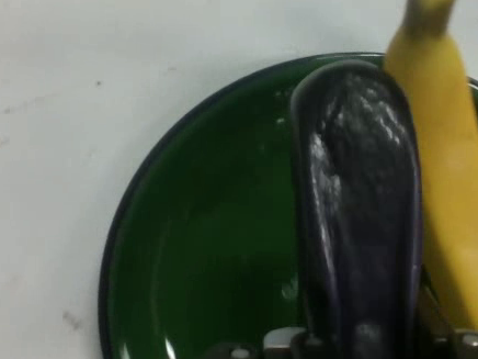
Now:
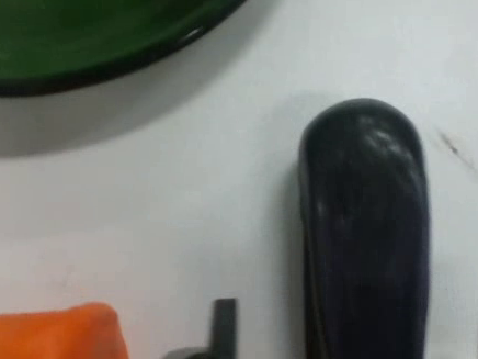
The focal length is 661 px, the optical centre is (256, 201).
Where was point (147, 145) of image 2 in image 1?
out of view
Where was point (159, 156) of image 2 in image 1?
out of view
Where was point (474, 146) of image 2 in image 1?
out of view
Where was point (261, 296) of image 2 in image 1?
out of view
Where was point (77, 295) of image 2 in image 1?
out of view
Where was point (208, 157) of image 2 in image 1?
out of view
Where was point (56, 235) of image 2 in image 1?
out of view
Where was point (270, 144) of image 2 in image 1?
out of view
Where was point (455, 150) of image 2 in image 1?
out of view
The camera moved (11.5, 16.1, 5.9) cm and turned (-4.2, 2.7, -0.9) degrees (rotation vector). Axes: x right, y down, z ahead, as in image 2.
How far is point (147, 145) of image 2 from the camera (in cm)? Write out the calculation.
Match in image 1: out of view, so can't triangulate
Depth by eye ≈ 24.0 cm
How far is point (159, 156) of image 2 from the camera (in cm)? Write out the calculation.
Match in image 1: out of view, so can't triangulate
Depth by eye ≈ 23.9 cm
